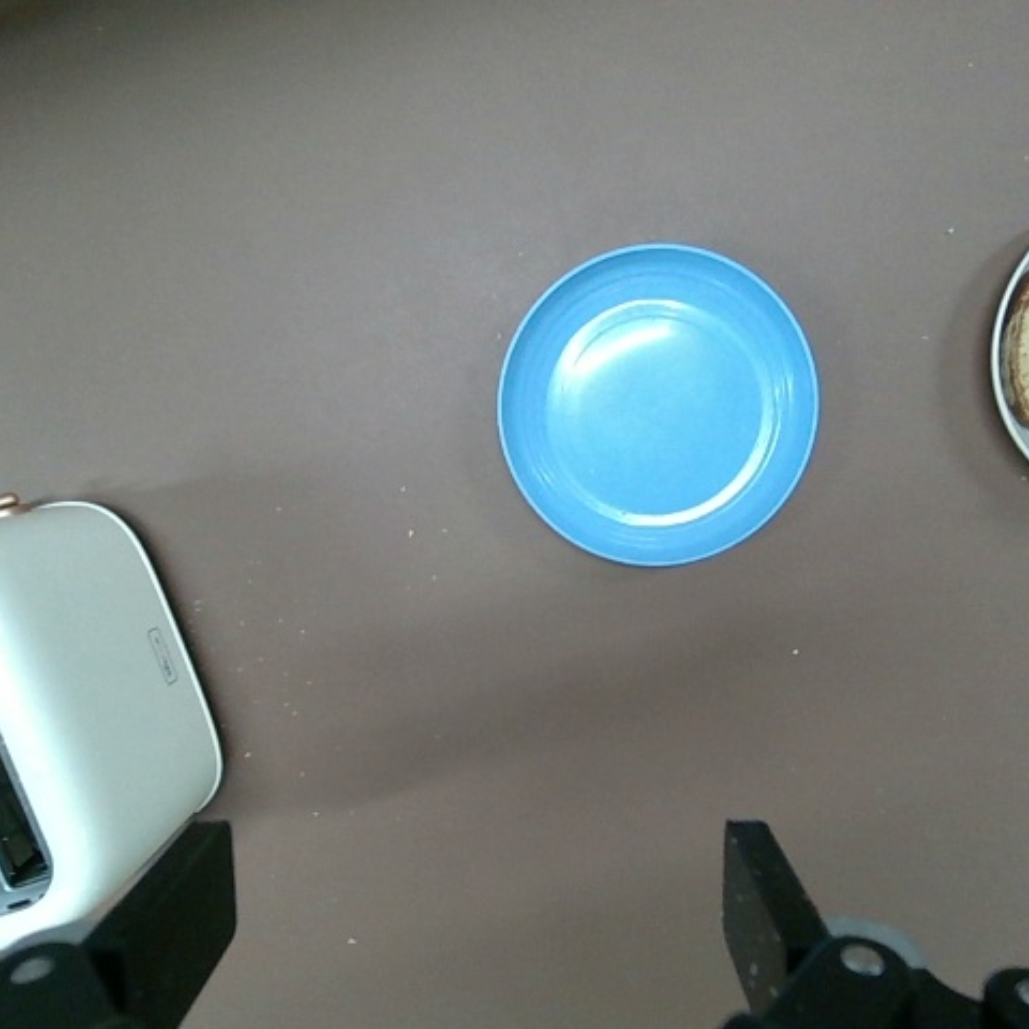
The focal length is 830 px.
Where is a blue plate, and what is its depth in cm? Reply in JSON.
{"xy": [659, 386], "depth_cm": 53.2}
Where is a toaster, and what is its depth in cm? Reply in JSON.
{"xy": [16, 631], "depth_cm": 42.2}
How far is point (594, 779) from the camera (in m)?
0.576
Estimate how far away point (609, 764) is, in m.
0.574
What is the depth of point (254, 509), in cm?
56.2
